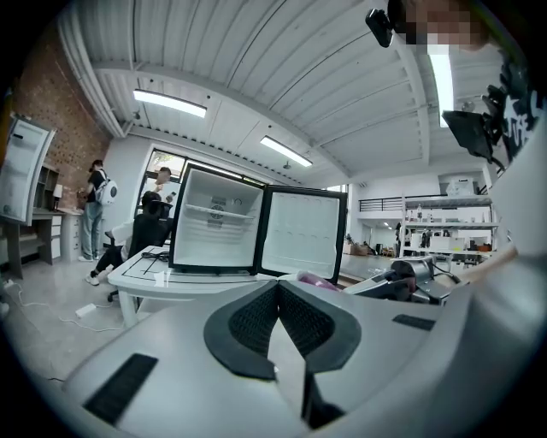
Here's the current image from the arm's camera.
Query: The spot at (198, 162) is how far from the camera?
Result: approximately 10.3 feet
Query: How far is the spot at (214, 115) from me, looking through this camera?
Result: approximately 6.2 feet
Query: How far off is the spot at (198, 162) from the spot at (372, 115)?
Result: approximately 13.2 feet
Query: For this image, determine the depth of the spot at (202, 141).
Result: approximately 8.9 feet
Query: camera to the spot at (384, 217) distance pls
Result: approximately 10.7 feet
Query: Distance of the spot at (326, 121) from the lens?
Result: approximately 5.9 feet
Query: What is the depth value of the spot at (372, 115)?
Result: approximately 4.5 feet
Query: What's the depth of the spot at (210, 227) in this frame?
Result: approximately 2.4 feet
